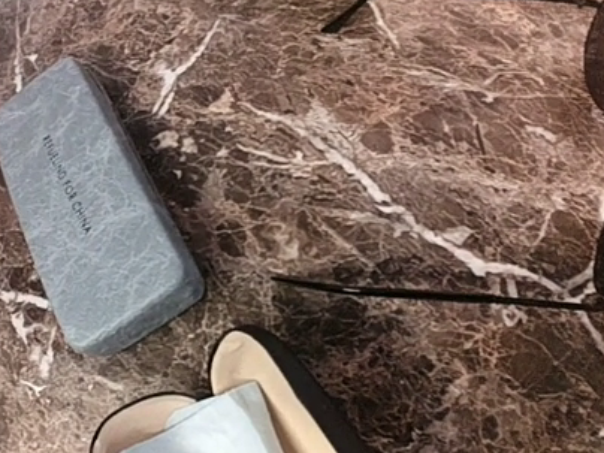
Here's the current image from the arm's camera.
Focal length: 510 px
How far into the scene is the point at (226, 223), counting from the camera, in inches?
9.6 in
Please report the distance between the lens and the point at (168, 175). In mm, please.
258 mm
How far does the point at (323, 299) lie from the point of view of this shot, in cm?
22.3 cm
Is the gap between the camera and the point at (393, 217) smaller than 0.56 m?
Yep
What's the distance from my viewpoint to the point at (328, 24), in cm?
26.7 cm
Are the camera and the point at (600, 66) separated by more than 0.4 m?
Nope
